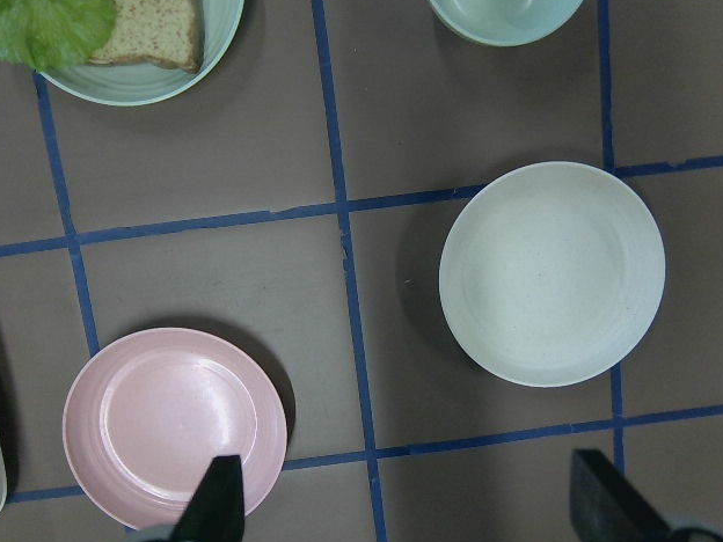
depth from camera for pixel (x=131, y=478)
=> Somewhere near 51.0 cm.
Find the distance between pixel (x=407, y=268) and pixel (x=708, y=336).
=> Somewhere around 29.9 cm.
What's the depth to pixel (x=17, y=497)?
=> 51.9 cm from the camera.
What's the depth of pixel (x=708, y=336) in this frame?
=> 51.5 cm.
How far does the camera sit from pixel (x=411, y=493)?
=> Close to 53.1 cm.
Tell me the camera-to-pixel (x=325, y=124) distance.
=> The camera is 47.2 cm from pixel (x=325, y=124).
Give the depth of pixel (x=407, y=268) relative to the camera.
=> I'd estimate 49.5 cm.
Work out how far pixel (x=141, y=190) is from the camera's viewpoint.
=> Roughly 47.6 cm.
